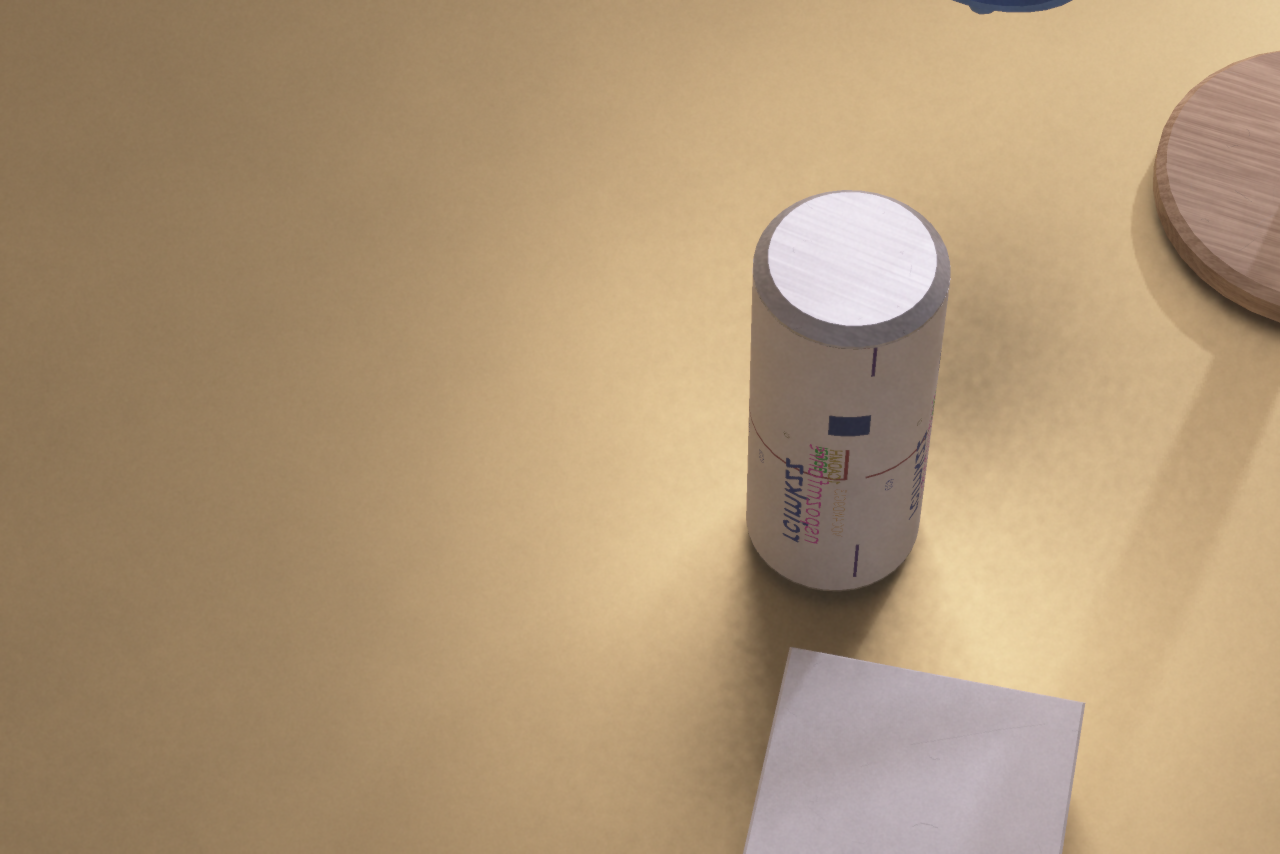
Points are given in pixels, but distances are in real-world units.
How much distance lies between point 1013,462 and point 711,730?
0.438 feet

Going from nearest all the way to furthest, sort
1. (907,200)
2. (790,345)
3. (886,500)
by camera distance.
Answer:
(790,345) → (886,500) → (907,200)

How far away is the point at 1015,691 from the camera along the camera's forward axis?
2.466 feet

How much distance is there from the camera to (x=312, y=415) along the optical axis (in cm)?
86.4

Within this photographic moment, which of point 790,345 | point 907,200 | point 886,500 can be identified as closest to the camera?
point 790,345

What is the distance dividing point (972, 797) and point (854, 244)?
0.152m

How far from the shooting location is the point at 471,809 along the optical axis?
2.577 feet

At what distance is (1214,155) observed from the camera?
899 millimetres

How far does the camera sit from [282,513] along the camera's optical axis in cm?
84.4

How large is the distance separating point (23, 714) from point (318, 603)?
0.093m

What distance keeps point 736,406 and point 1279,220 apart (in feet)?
0.617

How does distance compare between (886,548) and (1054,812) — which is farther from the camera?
(886,548)

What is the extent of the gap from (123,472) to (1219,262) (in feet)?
1.166

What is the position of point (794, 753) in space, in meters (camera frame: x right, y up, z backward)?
(0.042, -0.089, -0.742)

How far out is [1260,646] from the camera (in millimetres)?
811

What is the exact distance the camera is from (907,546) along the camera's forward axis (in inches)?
32.26

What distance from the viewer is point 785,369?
2.413ft

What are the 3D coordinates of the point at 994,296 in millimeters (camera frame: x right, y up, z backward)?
(115, 42, -885)

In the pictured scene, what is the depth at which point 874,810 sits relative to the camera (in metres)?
0.732

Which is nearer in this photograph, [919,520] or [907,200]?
[919,520]

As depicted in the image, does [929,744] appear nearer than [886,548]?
Yes

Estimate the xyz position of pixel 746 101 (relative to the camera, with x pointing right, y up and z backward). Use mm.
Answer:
(37, 112, -934)

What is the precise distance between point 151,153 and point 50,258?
0.053 meters
